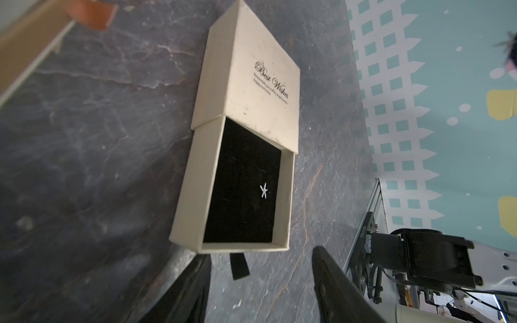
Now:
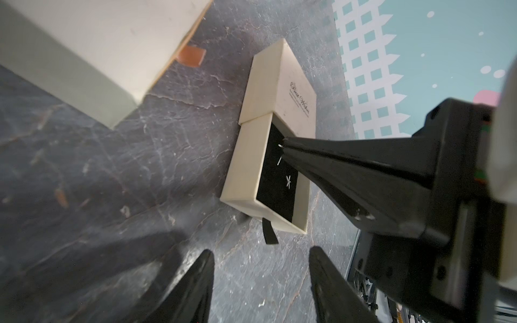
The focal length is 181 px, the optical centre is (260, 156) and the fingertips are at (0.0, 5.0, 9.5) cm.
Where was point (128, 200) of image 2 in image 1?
[29, 210]
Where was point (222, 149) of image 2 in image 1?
[179, 136]
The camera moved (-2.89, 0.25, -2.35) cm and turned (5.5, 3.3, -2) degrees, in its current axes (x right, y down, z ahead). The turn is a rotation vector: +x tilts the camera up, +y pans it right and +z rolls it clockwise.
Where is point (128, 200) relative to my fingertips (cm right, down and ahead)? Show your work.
Same point in image 1: (29, 210)
Lens distortion: small
With the camera's turn undone = (29, 210) rotated by (-5.5, -3.3, 2) degrees = (-12, 226)
Disparity in x = -12 - 128 = -140 px
Pixels from centre = -12 - 260 = -272 px
Depth = (focal length * move right - pixels from centre * move ahead) / disparity = (181 * (-2.89) - (-272) * (-2.35)) / (-140) = (-523.09 - 639.2) / (-140) = -1162.29 / (-140) = 8.3 cm
Right of the camera = (x - centre x) * depth / focal length = (128 - 260) * 8.3 / 181 = -6.1 cm
Down from the camera = (y - centre y) * depth / focal length = (200 - 156) * 8.3 / 181 = 2.0 cm
From the fingertips = (right, down, depth) - fingertips = (-6.1, 2.0, 8.3) - (0.0, 5.0, 9.5) = (-6.1, -3.0, -1.2) cm
Is that point where the fingertips would close? no
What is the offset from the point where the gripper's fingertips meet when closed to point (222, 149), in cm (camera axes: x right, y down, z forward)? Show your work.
Same point in image 1: (179, 136)
Lens distortion: small
With the camera's turn undone = (179, 136) rotated by (-5.5, -3.3, 2) degrees = (167, 150)
Disparity in x = 167 - 222 = -55 px
Pixels from centre = 167 - 260 = -93 px
Depth = (focal length * move right - pixels from centre * move ahead) / disparity = (181 * (-2.89) - (-93) * (-2.35)) / (-55) = (-523.09 - 218.55) / (-55) = -741.64 / (-55) = 13.5 cm
Right of the camera = (x - centre x) * depth / focal length = (222 - 260) * 13.5 / 181 = -2.8 cm
Down from the camera = (y - centre y) * depth / focal length = (149 - 156) * 13.5 / 181 = -0.5 cm
From the fingertips = (right, down, depth) - fingertips = (-2.8, -0.5, 13.5) - (0.0, 5.0, 9.5) = (-2.8, -5.5, 4.0) cm
Is that point where the fingertips would close? no
